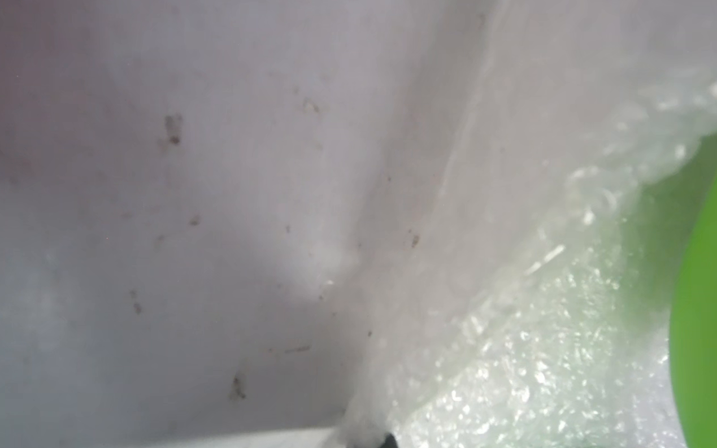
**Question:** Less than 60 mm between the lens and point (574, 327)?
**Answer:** No.

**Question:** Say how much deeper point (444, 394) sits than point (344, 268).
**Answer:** 21 mm.

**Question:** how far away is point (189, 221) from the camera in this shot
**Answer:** 68 mm.

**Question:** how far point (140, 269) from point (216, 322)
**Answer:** 17 mm.

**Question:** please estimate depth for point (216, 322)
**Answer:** 77 mm.

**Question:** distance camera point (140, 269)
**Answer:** 68 mm.

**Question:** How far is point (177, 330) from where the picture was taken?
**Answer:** 75 mm.

